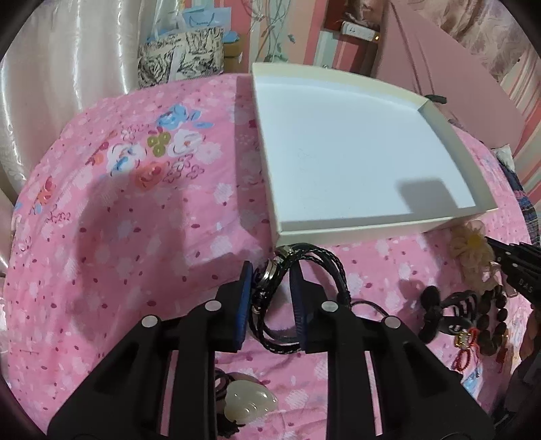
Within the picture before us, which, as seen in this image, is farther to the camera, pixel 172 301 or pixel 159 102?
pixel 159 102

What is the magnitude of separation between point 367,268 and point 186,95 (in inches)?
9.91

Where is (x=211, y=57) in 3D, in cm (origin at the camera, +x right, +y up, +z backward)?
(-14.0, 37.9, -38.2)

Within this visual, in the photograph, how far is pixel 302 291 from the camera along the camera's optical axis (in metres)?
0.089

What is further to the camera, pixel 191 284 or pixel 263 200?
pixel 263 200

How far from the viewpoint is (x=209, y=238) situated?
5.52 inches

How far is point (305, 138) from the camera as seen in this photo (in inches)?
7.76

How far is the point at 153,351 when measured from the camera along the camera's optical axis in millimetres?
51

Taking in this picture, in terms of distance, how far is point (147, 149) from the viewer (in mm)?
156

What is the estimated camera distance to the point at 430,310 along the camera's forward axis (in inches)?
4.28

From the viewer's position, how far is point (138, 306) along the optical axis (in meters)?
0.107

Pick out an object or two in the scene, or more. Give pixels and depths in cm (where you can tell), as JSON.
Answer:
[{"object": "pink bed cover", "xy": [135, 237], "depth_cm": 13.0}, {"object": "black braided bracelet", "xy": [304, 271]}]

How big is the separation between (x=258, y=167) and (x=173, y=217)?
8.1 cm

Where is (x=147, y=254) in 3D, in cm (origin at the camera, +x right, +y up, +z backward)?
(-8.5, -2.7, -12.6)

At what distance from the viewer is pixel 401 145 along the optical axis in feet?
0.714

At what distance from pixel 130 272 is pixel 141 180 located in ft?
0.255

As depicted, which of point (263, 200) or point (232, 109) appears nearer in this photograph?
point (263, 200)

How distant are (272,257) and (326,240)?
38mm
